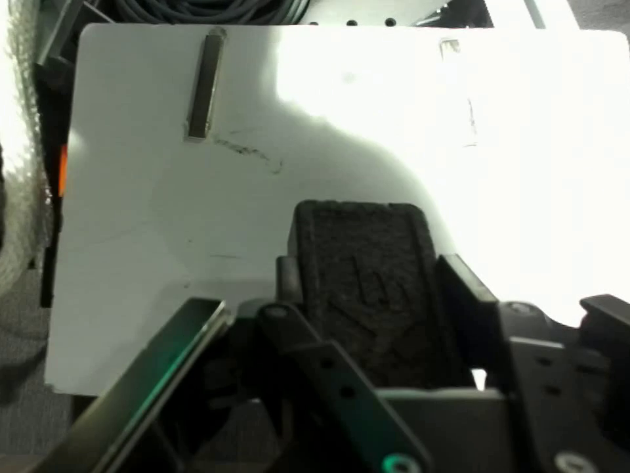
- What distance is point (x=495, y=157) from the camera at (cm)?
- 25.5 cm
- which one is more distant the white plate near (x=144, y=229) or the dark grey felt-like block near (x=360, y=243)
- The white plate
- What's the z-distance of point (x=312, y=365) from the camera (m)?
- 0.095 m
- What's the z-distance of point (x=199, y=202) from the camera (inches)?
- 9.7 in
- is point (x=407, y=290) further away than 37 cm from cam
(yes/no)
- No
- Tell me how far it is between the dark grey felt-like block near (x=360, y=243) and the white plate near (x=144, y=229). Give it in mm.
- 128 mm
